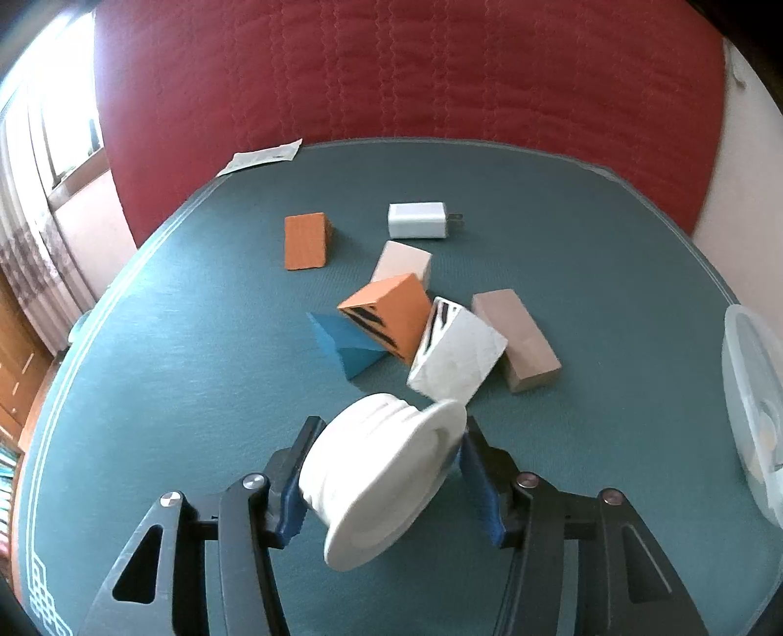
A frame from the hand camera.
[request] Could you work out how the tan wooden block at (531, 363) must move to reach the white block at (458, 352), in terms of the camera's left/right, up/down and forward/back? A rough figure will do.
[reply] 4 cm to the left, 1 cm up, 1 cm back
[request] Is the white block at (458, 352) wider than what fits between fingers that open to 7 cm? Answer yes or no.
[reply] no
